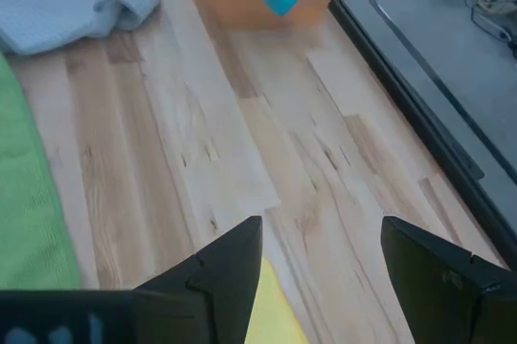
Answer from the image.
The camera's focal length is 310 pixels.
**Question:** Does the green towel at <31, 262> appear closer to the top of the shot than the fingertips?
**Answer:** No.

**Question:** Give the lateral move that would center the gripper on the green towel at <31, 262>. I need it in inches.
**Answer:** Centering the tool tip on the green towel at <31, 262> calls for a sideways translation of 8.8 inches to the left.

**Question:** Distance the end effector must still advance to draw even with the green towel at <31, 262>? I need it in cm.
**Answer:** The forward offset of the green towel at <31, 262> from the gripper's fingertips along the gripper's axis is 11.1 centimeters.

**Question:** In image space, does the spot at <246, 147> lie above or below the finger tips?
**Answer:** The spot at <246, 147> appears above the finger tips in the frame.

